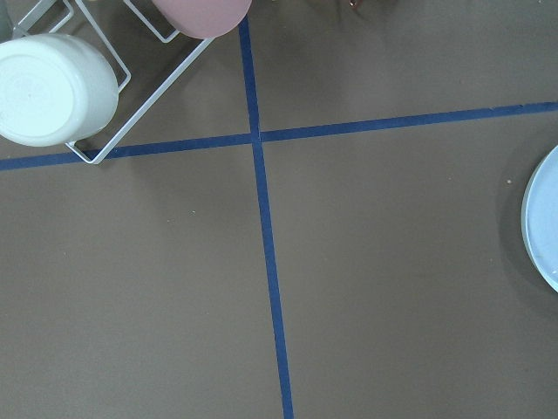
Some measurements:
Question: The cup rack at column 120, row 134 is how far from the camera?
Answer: 14.7 inches

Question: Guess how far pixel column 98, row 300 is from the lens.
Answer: 15.1 inches

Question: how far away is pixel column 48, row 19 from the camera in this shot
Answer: 14.4 inches

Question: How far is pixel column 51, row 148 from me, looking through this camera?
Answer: 14.7 inches

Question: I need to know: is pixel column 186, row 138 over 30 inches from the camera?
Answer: No

